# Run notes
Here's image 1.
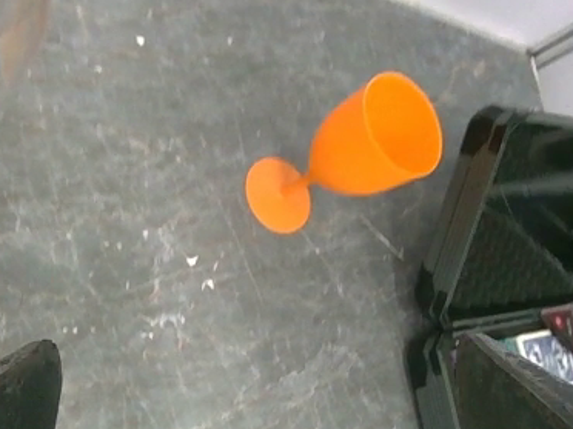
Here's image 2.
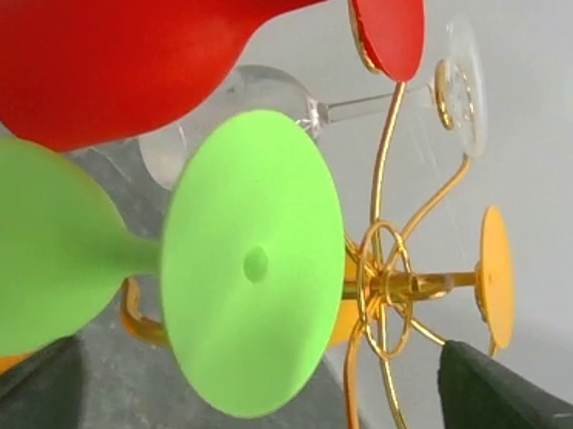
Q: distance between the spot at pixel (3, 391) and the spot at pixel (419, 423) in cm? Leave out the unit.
106
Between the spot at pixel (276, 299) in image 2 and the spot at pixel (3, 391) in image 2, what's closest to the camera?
spot at pixel (3, 391) in image 2
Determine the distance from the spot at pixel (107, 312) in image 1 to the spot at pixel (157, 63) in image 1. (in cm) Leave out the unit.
23
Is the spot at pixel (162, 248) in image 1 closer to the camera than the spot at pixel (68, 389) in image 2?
nope
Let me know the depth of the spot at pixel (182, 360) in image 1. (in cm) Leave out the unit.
52
